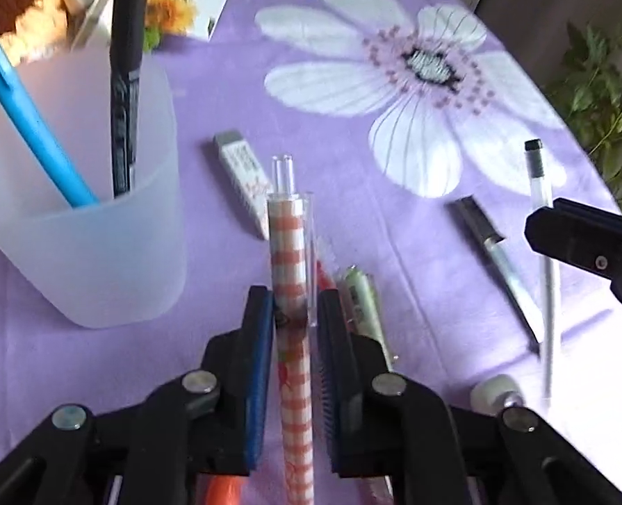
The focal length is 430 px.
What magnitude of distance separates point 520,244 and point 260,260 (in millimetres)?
155

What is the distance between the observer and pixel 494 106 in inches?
11.72

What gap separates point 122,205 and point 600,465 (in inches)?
10.39

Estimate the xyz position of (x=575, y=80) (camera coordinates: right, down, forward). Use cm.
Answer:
(36.8, -22.2, 46.8)

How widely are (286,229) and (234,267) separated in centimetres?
9.1

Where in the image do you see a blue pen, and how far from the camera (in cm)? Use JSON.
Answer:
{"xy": [20, 102], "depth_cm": 10.1}

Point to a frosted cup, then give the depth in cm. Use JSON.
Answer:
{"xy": [83, 227], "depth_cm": 9.8}

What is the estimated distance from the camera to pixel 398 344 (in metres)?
0.196

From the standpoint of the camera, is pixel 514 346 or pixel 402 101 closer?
pixel 514 346

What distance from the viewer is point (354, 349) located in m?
0.098

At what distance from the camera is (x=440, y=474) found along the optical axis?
0.060 m

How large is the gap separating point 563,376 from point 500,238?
0.089 metres

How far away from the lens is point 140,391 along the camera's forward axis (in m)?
0.163

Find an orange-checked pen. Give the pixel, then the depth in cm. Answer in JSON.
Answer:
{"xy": [291, 269], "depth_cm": 11.7}

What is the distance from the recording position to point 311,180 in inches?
9.06

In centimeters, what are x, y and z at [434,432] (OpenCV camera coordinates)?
(2.2, 3.3, 6.9)

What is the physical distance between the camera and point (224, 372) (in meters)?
0.088

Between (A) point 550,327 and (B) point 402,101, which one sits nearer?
(A) point 550,327

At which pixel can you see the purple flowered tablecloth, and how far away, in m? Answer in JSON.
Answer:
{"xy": [333, 67], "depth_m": 0.279}

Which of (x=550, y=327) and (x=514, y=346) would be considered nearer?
(x=550, y=327)

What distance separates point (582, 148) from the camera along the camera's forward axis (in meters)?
0.511

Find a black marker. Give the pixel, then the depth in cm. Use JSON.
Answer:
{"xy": [128, 53], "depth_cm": 11.3}
